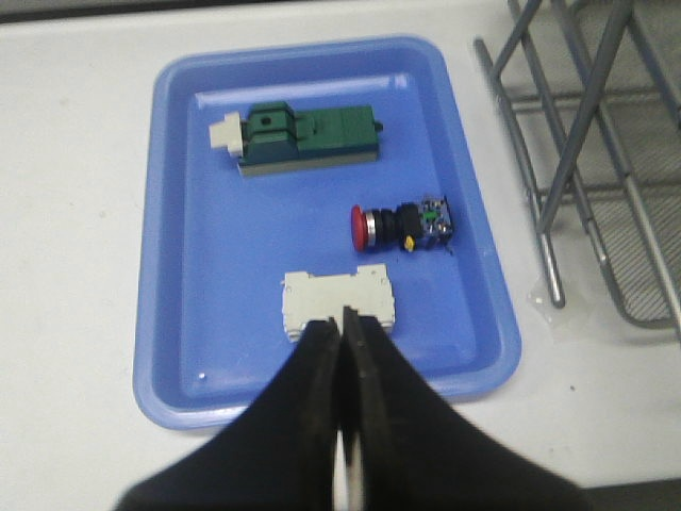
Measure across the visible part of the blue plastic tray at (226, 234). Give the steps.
Actual size ~ 26.0 cm
Opposite edges: (142, 248), (482, 208)
Apparent size = sqrt((482 - 142)**2 + (248 - 208)**2) = 342 px
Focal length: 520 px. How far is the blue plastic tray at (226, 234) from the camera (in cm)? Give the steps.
Depth = focal length * actual size / apparent size = 520 * 26.0 / 342 = 39.5 cm
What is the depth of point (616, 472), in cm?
34.1
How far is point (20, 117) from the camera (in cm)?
48.5
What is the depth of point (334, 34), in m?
0.525
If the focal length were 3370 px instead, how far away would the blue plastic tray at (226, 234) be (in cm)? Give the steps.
Depth = focal length * actual size / apparent size = 3370 * 26.0 / 342 = 256.2 cm
